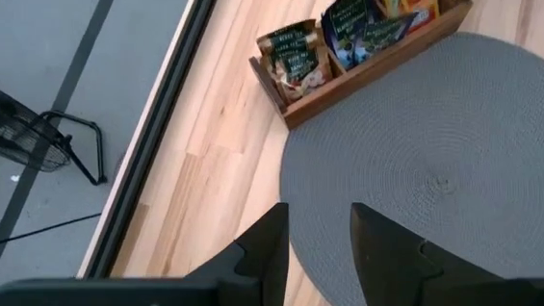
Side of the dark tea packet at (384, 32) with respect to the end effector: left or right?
Right.
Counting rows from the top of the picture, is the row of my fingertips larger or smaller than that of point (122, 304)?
Smaller.
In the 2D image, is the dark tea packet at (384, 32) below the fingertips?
No.
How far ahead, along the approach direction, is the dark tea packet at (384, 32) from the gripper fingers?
Approximately 9.5 in.
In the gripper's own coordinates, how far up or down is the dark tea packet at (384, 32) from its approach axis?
Up: 2.9 in.
